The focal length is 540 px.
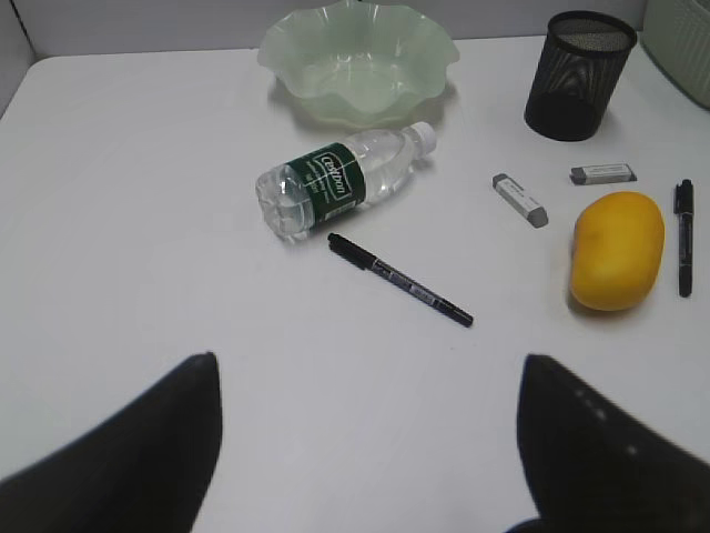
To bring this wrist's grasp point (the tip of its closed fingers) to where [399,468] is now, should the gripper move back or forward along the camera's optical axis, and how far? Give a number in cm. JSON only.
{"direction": "forward", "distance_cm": 22.5}

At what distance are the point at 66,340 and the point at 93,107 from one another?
0.999 ft

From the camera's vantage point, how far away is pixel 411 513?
1.076 feet

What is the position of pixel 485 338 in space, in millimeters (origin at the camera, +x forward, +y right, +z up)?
(410, 97, -68)

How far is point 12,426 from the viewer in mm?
360

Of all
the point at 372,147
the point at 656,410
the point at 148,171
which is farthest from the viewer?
the point at 148,171

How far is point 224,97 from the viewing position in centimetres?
61.6

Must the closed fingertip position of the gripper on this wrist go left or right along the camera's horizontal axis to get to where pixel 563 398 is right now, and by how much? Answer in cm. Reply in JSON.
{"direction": "right", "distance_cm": 3.4}

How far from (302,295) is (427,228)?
0.13 meters

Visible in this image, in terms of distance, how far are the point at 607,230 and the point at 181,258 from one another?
1.115ft

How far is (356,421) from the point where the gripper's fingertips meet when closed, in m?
0.26

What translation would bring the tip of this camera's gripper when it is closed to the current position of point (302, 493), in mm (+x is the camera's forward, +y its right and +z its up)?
(214, -35, -118)

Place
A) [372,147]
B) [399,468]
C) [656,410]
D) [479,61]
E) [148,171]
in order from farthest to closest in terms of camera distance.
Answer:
1. [479,61]
2. [148,171]
3. [372,147]
4. [656,410]
5. [399,468]

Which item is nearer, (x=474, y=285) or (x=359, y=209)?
(x=474, y=285)

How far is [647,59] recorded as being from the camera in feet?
2.24

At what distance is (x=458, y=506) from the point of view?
331 millimetres

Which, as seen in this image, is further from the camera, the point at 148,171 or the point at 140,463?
the point at 148,171

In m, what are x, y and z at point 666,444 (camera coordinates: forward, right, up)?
(0.082, 0.047, -0.030)

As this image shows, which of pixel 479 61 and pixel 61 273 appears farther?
pixel 479 61

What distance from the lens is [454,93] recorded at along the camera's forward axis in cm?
62.6

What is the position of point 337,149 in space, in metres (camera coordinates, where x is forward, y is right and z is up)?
(0.468, -0.015, 0.084)

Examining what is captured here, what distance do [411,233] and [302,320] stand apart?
5.05 inches

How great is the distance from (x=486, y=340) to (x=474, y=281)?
0.06 m

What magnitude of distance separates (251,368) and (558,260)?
266 millimetres

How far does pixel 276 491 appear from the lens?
1.100 ft

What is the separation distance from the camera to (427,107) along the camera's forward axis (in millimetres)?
609

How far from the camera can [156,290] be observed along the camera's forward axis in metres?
0.44
